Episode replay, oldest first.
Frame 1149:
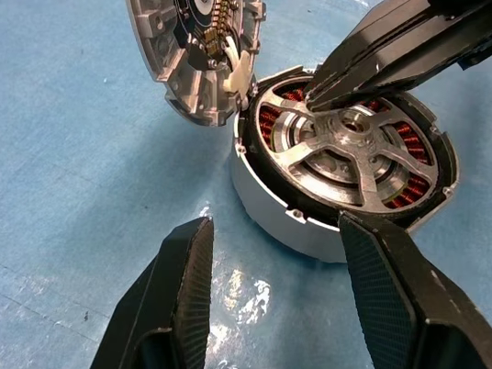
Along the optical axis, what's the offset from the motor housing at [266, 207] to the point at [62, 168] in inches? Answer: roughly 1.0 in
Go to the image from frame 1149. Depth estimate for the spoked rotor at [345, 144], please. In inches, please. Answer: roughly 5.7 in
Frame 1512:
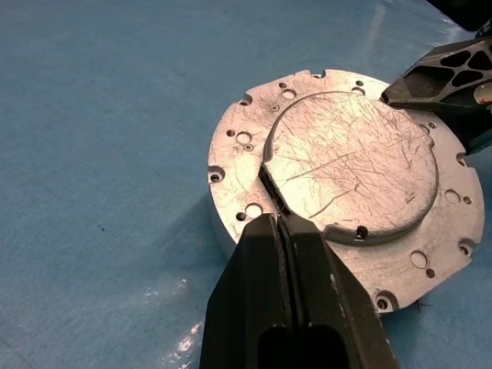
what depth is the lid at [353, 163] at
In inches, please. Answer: roughly 4.8 in
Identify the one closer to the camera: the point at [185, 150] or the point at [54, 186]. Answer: the point at [54, 186]
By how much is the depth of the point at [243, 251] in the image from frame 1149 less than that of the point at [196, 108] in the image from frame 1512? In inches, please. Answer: 2.3 in
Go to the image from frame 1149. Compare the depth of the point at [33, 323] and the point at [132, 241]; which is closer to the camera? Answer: the point at [33, 323]
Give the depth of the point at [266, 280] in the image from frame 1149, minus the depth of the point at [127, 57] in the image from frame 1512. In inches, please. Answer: -3.7 in
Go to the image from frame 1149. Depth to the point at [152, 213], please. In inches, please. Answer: roughly 6.1 in
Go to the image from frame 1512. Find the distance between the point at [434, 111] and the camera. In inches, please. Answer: roughly 5.9 in
